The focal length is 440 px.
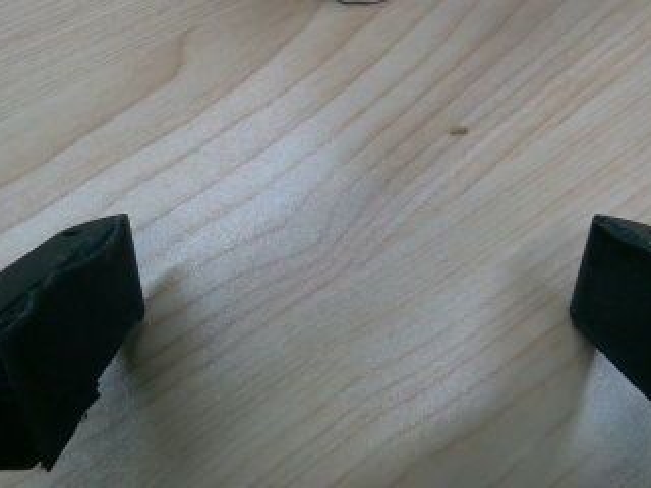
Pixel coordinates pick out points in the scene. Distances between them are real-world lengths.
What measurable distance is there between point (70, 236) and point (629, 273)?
0.093 meters

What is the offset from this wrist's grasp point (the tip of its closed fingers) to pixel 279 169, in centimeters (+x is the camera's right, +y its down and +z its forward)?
(-1.6, -1.4, 0.1)

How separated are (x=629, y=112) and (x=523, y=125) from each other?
29 millimetres

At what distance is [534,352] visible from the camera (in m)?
0.092

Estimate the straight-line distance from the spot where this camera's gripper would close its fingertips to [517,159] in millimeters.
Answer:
46

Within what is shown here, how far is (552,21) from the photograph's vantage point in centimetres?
12.8

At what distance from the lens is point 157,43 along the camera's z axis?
0.123m

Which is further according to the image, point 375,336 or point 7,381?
point 375,336

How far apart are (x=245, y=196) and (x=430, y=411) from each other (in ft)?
0.206

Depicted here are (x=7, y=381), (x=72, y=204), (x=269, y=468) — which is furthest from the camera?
(x=72, y=204)

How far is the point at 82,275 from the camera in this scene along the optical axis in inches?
2.63

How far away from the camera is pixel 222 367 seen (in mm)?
91

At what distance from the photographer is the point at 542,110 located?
0.379 feet

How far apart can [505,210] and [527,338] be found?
30 millimetres

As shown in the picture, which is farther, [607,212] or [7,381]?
[607,212]

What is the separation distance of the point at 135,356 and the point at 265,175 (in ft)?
0.163

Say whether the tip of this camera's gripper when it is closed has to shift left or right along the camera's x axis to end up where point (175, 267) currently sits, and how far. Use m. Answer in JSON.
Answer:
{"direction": "left", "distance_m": 0.038}

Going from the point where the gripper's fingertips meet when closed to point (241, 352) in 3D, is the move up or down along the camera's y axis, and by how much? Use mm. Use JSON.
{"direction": "down", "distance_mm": 27}

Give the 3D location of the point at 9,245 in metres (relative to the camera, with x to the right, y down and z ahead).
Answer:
(-0.072, 0.000, 0.100)

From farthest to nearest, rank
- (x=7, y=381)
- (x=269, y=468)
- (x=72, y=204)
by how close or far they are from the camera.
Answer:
(x=72, y=204)
(x=269, y=468)
(x=7, y=381)

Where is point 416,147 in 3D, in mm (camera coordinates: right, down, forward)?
(23, -24, 111)

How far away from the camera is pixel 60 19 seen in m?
0.126

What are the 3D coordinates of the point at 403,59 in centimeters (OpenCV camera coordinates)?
(2.2, -5.1, 12.2)

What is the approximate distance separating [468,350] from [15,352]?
79 mm

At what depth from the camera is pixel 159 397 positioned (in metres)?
0.088

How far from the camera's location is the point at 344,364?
0.091 m
